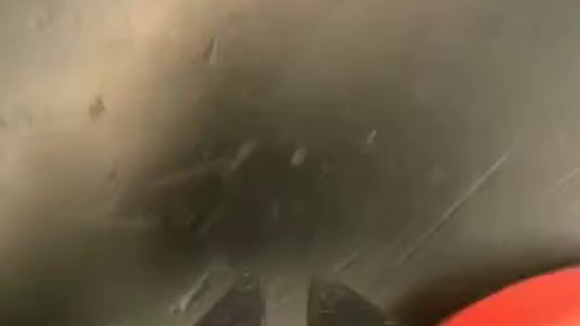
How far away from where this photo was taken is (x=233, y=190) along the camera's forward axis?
12.5 cm

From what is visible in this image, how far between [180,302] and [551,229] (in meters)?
0.09

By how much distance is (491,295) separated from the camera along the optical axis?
0.14 meters

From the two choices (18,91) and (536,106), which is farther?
(536,106)

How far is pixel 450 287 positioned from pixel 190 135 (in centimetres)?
7.4

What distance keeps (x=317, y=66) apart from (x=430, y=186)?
0.130ft

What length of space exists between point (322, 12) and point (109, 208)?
6.5 centimetres

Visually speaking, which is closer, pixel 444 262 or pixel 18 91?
pixel 18 91

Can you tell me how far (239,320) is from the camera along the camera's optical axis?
0.08 metres

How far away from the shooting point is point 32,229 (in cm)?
11.8

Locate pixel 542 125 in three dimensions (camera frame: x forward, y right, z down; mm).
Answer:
(135, 58, -8)

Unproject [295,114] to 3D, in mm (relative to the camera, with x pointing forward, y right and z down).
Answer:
(125, 1, -11)

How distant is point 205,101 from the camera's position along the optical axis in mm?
121

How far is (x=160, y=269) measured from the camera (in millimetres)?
124

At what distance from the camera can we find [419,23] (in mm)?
127

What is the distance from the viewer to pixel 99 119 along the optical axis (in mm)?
117

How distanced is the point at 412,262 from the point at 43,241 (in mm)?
90

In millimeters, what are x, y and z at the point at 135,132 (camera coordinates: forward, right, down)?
(119, -35, -7)

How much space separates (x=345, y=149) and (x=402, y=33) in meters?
0.03

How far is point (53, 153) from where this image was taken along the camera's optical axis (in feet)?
0.38
